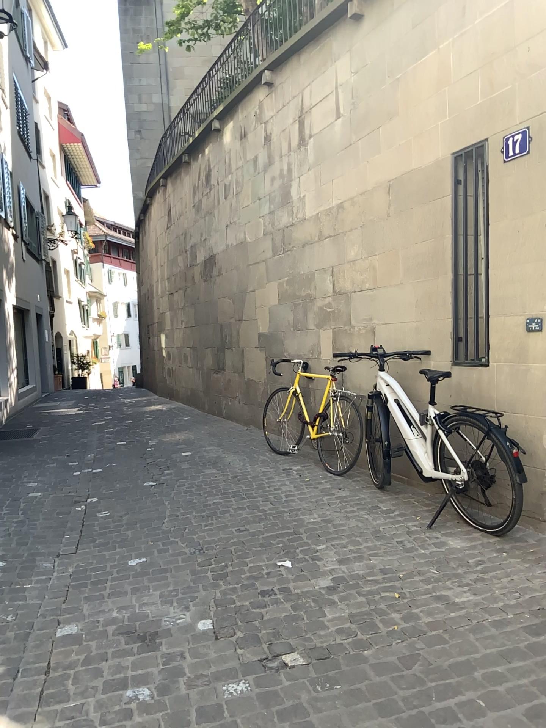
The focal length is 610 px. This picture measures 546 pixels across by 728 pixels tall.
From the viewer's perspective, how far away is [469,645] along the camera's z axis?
2.35 metres

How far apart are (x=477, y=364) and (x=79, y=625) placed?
9.08 feet

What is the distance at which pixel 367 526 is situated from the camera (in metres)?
3.79

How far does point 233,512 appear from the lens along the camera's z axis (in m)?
4.30

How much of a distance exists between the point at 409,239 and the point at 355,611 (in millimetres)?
2821

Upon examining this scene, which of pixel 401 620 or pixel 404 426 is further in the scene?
pixel 404 426

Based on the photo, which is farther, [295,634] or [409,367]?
[409,367]

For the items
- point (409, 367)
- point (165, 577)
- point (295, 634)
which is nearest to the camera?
point (295, 634)

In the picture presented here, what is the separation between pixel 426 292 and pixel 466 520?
1.65m

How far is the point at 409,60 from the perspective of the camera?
4516 millimetres

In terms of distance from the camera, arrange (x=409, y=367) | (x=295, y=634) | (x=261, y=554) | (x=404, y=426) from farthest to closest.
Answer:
(x=409, y=367), (x=404, y=426), (x=261, y=554), (x=295, y=634)

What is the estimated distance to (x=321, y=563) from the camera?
328cm

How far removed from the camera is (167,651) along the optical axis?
2506mm

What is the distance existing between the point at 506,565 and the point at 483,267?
1.85m

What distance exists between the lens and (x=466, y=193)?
13.3 ft

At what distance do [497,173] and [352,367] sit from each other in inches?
73.2

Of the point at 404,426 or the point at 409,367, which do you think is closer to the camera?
the point at 404,426

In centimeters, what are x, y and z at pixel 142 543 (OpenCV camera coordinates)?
(-82, 113, 380)

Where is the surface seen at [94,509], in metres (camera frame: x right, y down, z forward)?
(-1.36, 1.11, 4.58)

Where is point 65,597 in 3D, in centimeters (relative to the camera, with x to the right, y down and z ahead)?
(-107, 120, 310)

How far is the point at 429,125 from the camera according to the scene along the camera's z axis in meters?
4.27

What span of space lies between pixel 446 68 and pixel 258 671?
3833 mm

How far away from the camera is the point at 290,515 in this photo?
13.6 feet
